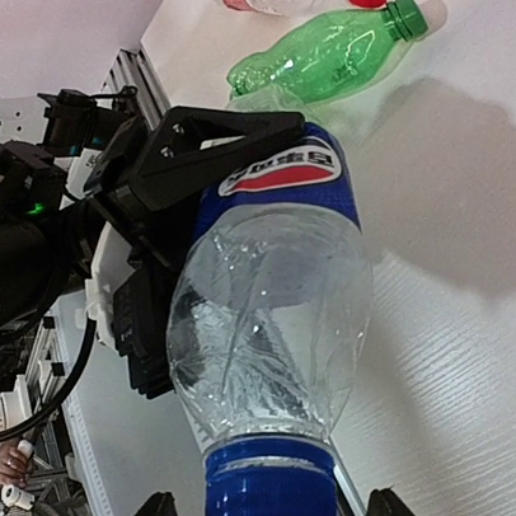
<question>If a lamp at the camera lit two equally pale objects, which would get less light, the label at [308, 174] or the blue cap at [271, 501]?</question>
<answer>the label</answer>
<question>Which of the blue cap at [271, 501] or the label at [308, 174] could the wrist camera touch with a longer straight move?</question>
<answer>the label</answer>
